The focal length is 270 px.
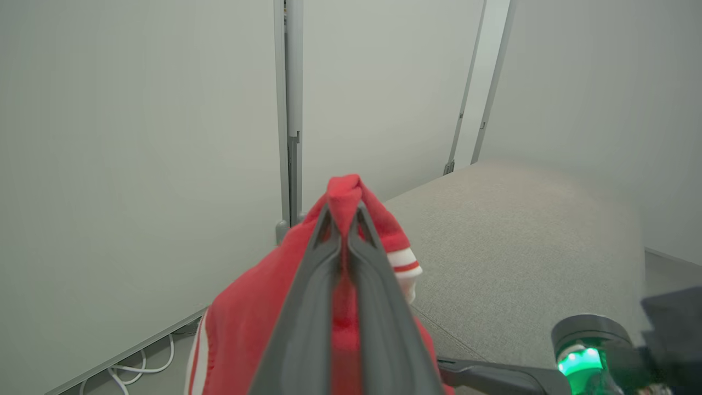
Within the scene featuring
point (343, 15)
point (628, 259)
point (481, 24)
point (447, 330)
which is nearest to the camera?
point (447, 330)

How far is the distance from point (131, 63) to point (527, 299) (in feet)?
2.430

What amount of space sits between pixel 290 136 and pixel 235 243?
0.319m

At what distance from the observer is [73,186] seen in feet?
1.398

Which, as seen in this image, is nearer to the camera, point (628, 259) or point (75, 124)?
point (75, 124)

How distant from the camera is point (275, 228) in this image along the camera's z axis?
78.5 centimetres

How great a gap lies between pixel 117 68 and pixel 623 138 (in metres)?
1.535

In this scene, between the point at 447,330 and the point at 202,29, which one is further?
the point at 202,29

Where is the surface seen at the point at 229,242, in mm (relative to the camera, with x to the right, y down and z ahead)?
(-312, 140, 686)

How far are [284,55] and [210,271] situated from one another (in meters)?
0.572

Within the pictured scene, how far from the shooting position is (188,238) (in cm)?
60.2

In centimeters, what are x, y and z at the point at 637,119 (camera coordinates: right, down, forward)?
(106.2, -25.6, 94.2)

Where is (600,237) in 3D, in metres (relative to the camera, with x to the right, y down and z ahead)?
(0.550, 0.109, 0.571)

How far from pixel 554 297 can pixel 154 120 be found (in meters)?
0.743

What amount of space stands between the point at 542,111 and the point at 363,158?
2.749 ft

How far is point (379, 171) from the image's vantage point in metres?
1.077

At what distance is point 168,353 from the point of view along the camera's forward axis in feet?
2.132

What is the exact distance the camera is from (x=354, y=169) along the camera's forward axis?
0.951m

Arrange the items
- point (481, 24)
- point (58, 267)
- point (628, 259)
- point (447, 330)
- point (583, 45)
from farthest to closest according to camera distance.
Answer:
point (481, 24), point (583, 45), point (628, 259), point (58, 267), point (447, 330)

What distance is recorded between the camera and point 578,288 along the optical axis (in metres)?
0.424

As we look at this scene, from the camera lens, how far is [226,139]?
59.6 centimetres

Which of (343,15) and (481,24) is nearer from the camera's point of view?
(343,15)

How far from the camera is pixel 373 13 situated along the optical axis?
771 millimetres
